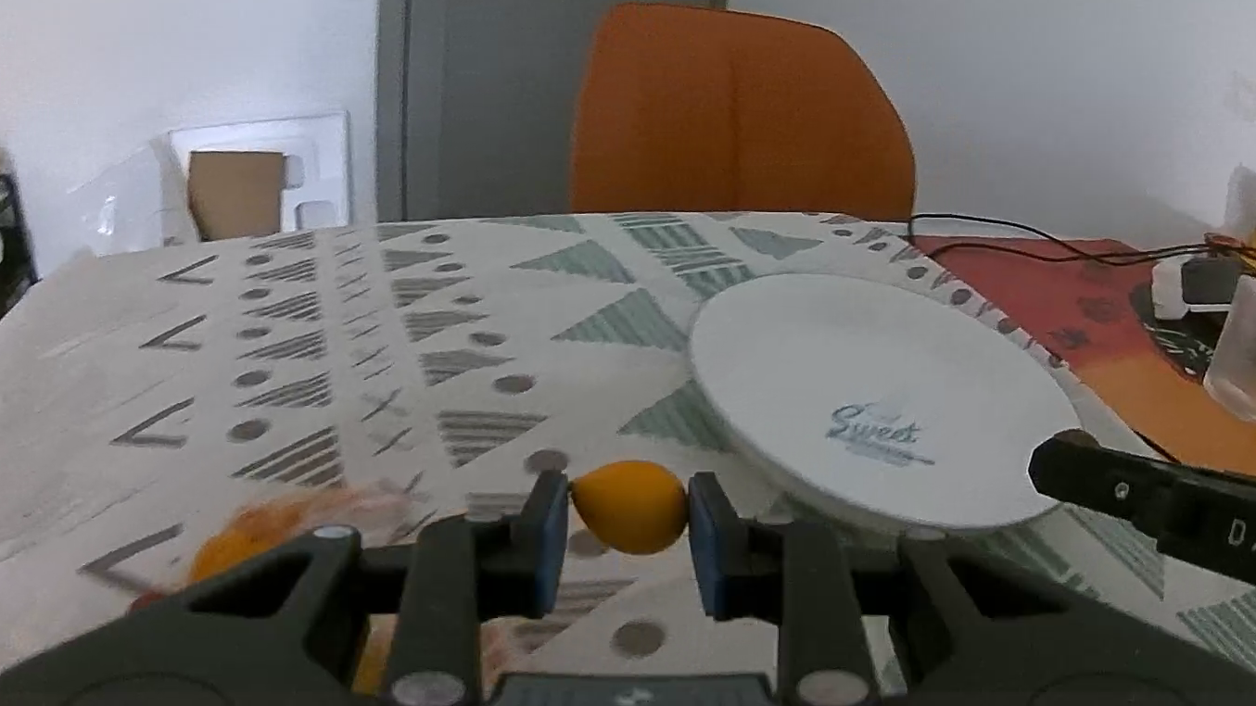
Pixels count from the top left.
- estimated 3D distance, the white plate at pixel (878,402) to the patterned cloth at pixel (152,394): 0.38 m
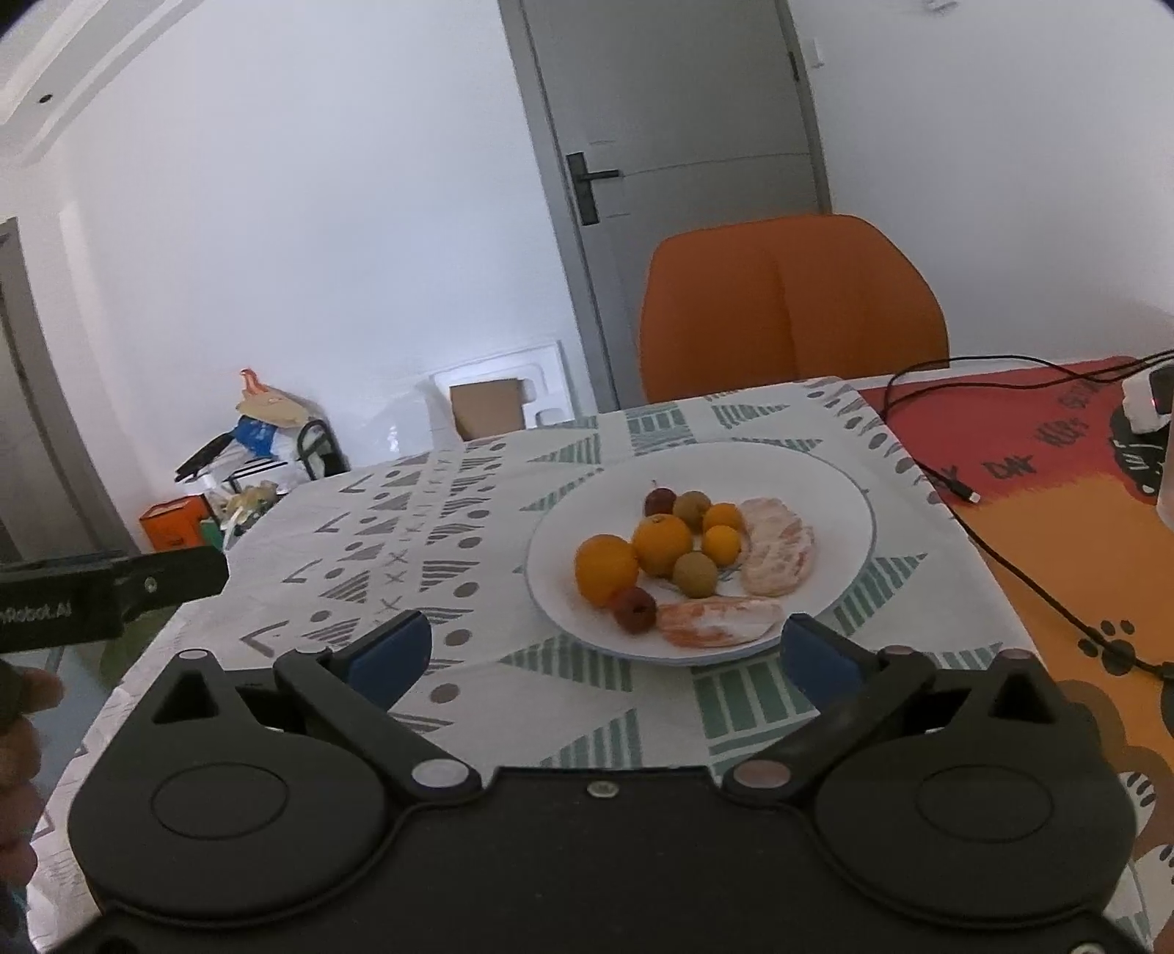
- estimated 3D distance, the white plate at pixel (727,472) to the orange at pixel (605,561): 0.13 m
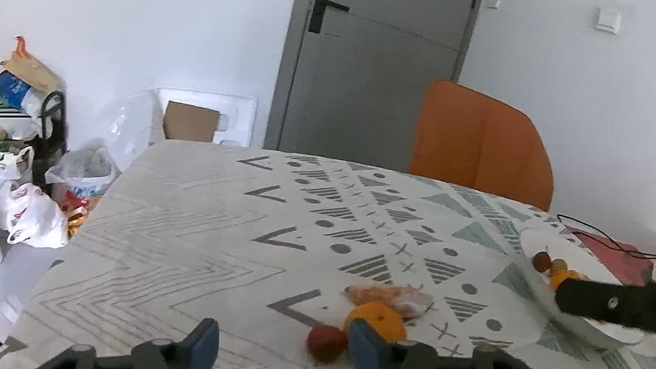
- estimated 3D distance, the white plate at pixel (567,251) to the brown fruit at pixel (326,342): 0.40 m
